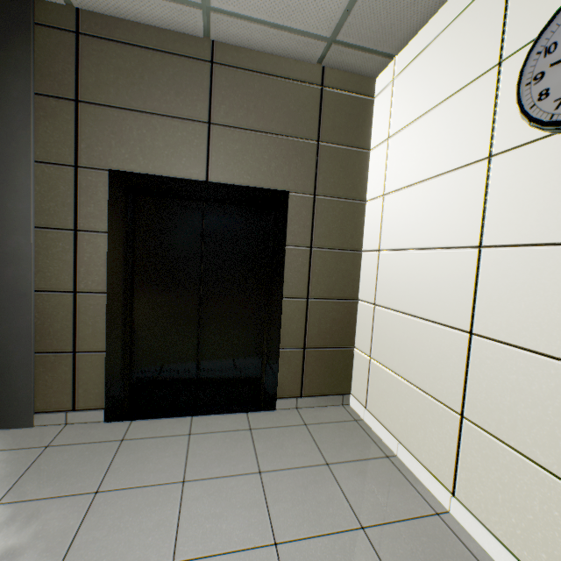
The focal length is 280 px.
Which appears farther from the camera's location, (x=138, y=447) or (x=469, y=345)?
(x=138, y=447)

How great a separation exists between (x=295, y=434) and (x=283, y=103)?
2928mm

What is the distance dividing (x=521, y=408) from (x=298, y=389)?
1833 millimetres

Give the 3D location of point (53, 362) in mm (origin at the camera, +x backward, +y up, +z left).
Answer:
(-2295, -671, 1861)

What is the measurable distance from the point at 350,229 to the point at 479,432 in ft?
6.21

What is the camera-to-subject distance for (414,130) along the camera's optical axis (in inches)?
85.8

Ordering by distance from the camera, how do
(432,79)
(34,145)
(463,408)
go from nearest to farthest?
(463,408) < (432,79) < (34,145)

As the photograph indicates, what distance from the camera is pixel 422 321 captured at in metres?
2.01

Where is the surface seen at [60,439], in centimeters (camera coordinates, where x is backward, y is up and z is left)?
(-215, -122, 168)

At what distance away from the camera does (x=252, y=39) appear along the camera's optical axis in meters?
2.34

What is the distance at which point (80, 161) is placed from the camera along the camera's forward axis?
7.30 feet

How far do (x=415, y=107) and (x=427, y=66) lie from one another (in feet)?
0.87

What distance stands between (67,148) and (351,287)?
272 centimetres

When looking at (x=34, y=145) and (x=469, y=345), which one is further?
(x=34, y=145)

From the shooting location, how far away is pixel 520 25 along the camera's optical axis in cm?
144

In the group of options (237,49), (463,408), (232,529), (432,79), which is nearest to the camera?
(232,529)

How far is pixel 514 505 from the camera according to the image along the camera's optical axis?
137 cm

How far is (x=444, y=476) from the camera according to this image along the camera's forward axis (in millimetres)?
1770

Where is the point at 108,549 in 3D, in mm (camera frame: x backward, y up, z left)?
(-1381, -1323, 848)

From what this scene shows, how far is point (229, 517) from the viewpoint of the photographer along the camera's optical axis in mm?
1587

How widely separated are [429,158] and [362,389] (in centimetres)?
210

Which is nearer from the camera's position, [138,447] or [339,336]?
[138,447]

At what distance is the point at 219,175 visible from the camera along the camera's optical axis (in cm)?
248
